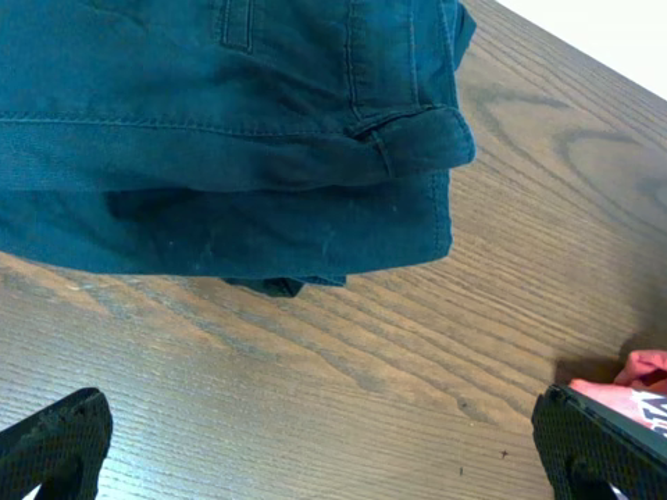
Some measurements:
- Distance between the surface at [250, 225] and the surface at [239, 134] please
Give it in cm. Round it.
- 4 centimeters
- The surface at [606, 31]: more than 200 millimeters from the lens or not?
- yes
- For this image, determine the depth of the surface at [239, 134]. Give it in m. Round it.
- 0.19 meters
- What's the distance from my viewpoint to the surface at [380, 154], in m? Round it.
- 0.20 meters
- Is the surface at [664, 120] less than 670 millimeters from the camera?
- yes
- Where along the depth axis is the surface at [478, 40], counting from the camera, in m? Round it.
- 0.39 meters
